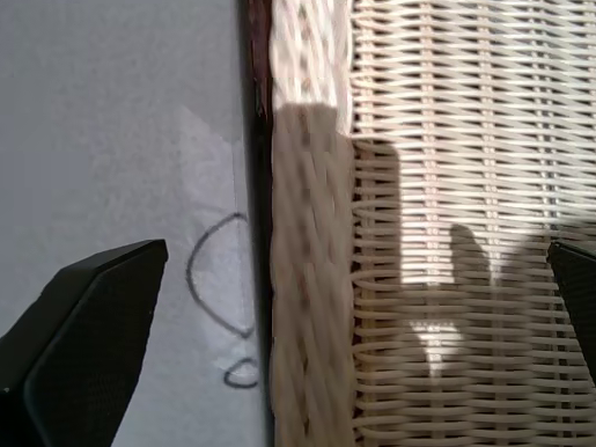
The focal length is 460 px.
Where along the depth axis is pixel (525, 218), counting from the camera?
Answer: 170 mm
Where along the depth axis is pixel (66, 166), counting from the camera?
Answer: 514 mm
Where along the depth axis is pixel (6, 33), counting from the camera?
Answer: 530 mm
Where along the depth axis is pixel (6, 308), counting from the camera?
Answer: 504 mm
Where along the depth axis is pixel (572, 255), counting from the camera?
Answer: 96 mm
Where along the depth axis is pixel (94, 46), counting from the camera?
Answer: 523 mm
